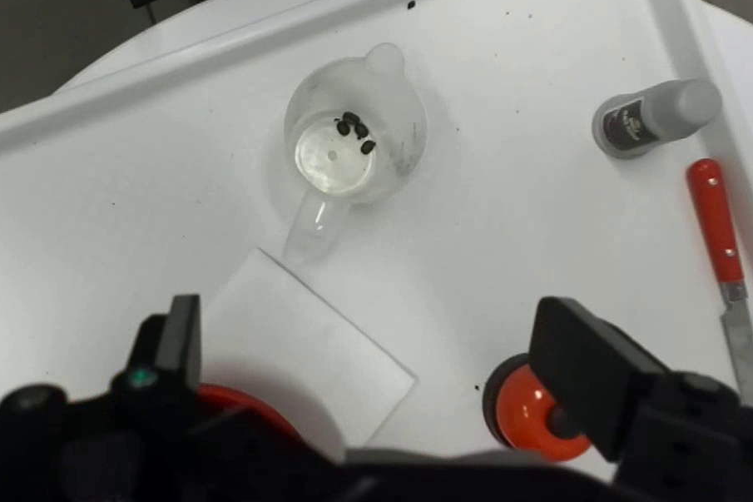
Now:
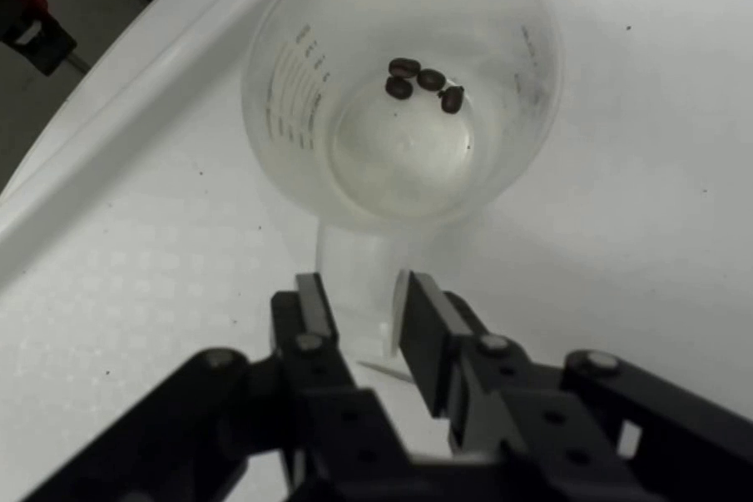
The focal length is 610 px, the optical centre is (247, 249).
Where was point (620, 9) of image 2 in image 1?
[461, 117]
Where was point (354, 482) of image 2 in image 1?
on the gripper
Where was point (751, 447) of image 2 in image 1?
on the gripper
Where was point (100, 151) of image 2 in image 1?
[160, 74]
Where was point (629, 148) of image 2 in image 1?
[436, 190]
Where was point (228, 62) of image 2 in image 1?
[251, 54]
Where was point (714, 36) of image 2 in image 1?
[497, 150]
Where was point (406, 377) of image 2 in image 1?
[281, 265]
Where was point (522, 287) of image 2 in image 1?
[358, 240]
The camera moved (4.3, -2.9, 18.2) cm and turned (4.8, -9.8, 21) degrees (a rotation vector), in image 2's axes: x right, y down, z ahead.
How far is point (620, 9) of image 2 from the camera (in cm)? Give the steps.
Match in image 1: (461, 117)
Lens distortion: small
Without the rotation = (461, 117) rotated by (-4.8, 9.8, -21) degrees = (521, 71)
Parallax in x = 521 − 620 = -99 px
Pixels from centre = 521 − 247 = 274 px
Depth = (focal length × move right − pixels from centre × move ahead) / parallax = (610 × 4.3 − 274 × 18.2) / (-99) = (2623 − 4986.8) / (-99) = -2363.8 / (-99) = 23.9 cm
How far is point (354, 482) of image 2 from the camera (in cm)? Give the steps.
Match in image 1: it moves with the camera, so can't triangulate
Depth by eye ≈ 8.4 cm
